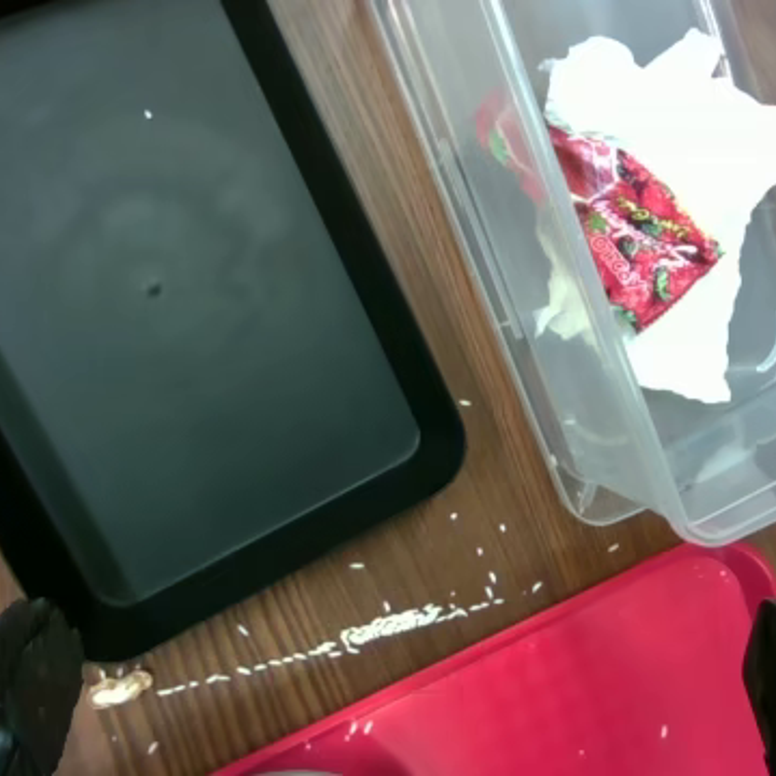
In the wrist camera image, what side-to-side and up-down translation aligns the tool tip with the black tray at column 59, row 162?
Correction is 152 millimetres left and 28 millimetres up.
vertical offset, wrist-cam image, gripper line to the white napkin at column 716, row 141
Moving 32 millimetres up aligns it.
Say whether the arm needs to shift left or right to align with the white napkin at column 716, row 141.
Right, no doubt.
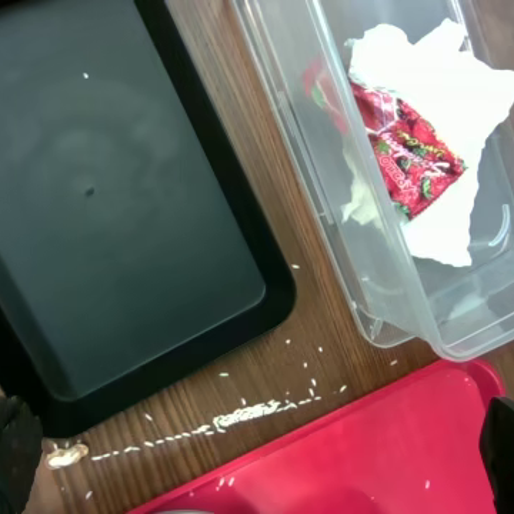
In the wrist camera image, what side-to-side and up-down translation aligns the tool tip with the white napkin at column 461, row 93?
Correction is 148 millimetres right and 32 millimetres up.
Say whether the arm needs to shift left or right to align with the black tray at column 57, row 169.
Left, no doubt.
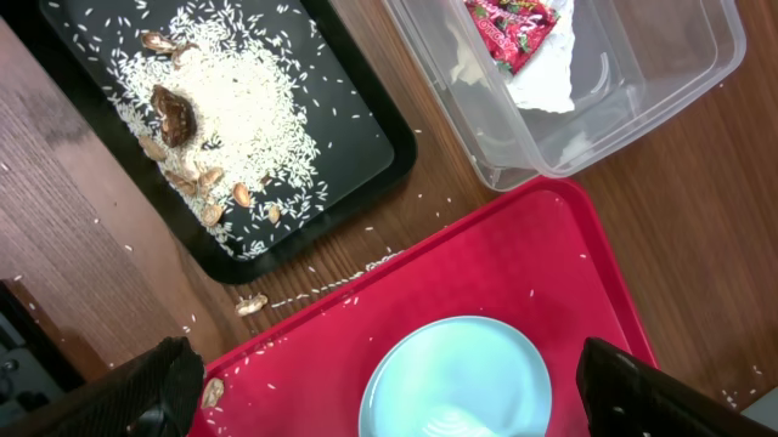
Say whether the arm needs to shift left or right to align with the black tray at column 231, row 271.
Left, no doubt.
